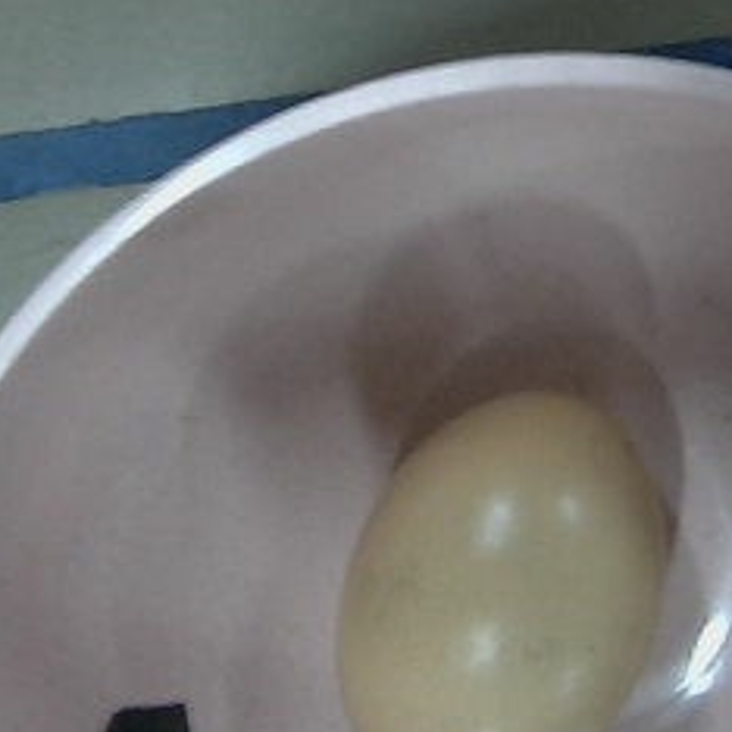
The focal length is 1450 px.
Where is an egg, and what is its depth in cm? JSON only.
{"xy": [511, 552], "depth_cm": 19.3}
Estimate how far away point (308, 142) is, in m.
0.154
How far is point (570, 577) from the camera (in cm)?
19.4
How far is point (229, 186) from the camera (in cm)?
15.6
